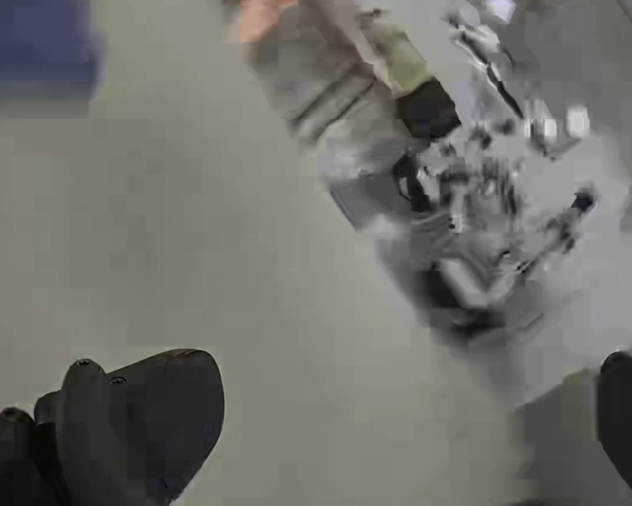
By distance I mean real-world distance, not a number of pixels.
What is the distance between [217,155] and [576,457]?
1.153 m

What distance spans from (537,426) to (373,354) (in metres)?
0.648

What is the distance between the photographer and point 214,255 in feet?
1.828

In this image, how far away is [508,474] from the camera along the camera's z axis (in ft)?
2.045

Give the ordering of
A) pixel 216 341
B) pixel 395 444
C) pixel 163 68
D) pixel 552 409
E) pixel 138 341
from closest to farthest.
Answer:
pixel 138 341, pixel 216 341, pixel 395 444, pixel 163 68, pixel 552 409

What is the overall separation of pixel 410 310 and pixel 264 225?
0.501 meters

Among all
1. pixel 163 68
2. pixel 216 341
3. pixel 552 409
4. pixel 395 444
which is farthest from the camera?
pixel 552 409

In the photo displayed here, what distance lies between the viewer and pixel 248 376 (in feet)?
1.526

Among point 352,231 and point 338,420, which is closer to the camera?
point 338,420

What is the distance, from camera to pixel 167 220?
518 mm

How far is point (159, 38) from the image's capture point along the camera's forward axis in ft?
2.353

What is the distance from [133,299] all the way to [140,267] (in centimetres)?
5.1

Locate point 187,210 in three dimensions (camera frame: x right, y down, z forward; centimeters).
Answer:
(-22.4, -6.5, 56.4)

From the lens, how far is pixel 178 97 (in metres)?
0.686

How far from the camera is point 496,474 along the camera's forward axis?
1.977ft

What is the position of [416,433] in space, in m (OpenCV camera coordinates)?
(0.172, 0.362, 0.589)

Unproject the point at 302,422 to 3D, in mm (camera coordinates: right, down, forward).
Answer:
(-33, 249, 466)

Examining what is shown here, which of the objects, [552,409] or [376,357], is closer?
[376,357]

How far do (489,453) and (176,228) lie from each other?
2.672 ft

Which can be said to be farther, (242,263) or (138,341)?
(242,263)

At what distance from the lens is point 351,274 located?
84.4 cm

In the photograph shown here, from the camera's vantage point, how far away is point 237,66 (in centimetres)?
102.2

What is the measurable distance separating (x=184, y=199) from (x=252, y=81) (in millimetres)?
688
